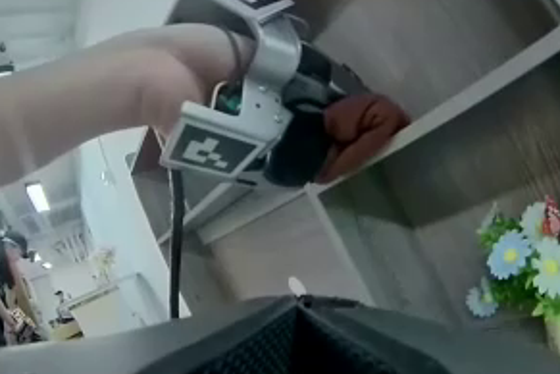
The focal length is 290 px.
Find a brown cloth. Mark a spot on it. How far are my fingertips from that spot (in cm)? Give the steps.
Where the fingertips would meet: pixel (280, 287), depth ≈ 10.7 cm
Brown cloth: pixel (362, 124), depth ≈ 21.3 cm
Ahead = object depth − fingertip depth = 21.3 − 10.7 = 10.6 cm
Right of the fingertips ≈ 5.5 cm
Down from the fingertips ≈ -7.3 cm
Total distance = √(ahead² + right² + down²) = √(10.6² + 5.5² + (-7.3)²) = 14.0 cm
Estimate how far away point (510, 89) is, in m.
0.26
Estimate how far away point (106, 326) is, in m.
1.21
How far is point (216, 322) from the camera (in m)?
0.08
